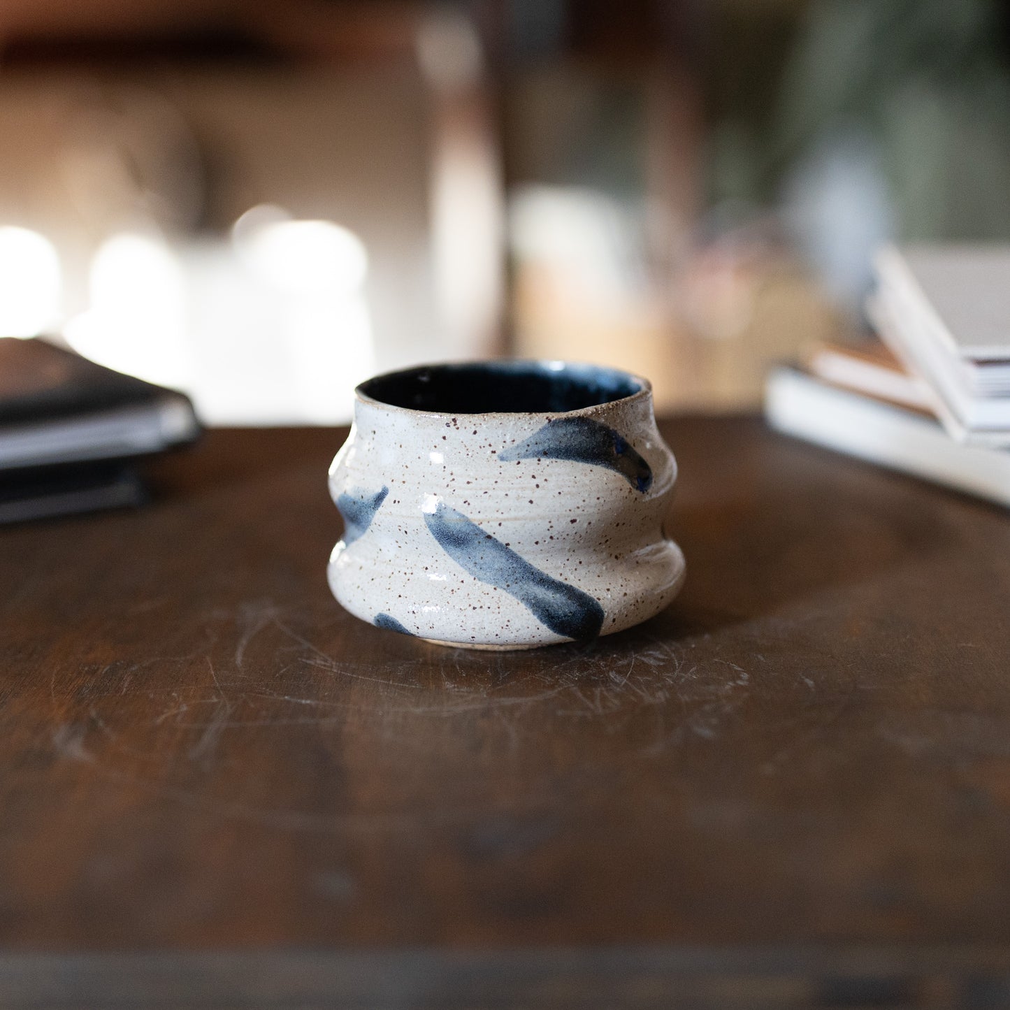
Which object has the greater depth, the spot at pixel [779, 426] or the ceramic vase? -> the spot at pixel [779, 426]
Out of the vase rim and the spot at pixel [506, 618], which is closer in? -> the spot at pixel [506, 618]
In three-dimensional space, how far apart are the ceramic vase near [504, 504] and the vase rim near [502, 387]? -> 8.3 cm
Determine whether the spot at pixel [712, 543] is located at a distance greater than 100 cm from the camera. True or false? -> false
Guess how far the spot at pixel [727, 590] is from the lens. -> 46.9 cm
